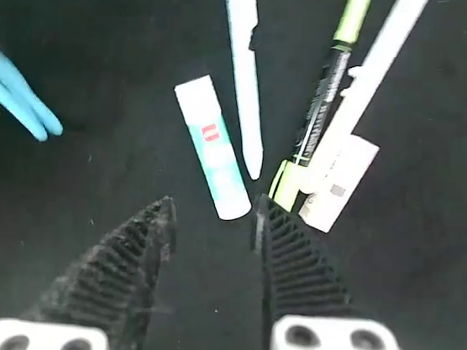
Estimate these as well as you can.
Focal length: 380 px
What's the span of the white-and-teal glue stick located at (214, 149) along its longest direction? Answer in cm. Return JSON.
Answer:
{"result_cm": 8.2}
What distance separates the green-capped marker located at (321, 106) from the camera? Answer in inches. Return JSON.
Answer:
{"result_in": 9.0}
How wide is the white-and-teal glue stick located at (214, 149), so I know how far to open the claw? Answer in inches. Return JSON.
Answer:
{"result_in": 0.8}
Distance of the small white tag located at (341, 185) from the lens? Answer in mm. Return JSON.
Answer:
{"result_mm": 244}
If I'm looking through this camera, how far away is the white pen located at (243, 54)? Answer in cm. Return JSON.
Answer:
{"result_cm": 21.4}
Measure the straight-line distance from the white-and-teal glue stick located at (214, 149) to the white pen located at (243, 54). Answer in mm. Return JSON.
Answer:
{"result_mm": 56}
